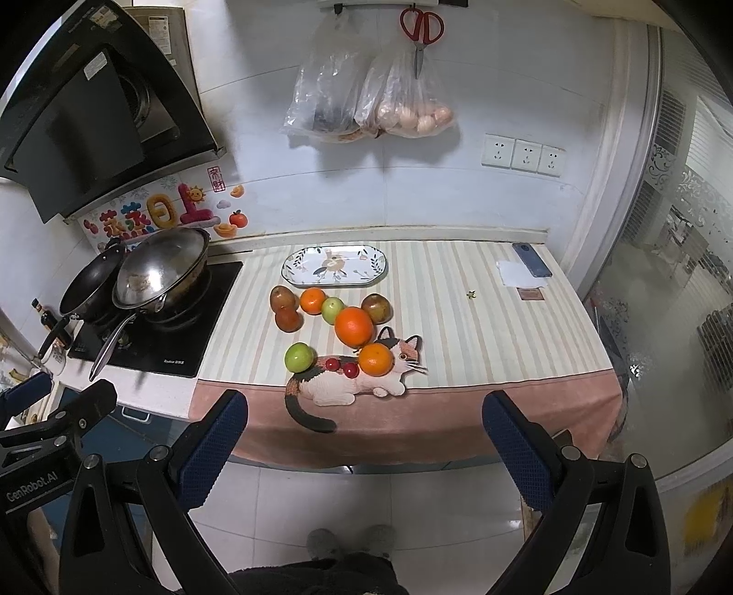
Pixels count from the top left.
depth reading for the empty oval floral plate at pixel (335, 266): 75.9 centimeters.
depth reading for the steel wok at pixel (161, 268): 53.4 centimeters.
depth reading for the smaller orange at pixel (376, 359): 51.9 centimeters.
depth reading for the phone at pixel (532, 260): 74.3 centimeters.
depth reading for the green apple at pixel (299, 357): 53.2 centimeters.
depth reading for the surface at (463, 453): 53.0 centimeters.
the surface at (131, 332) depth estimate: 64.1 centimeters.
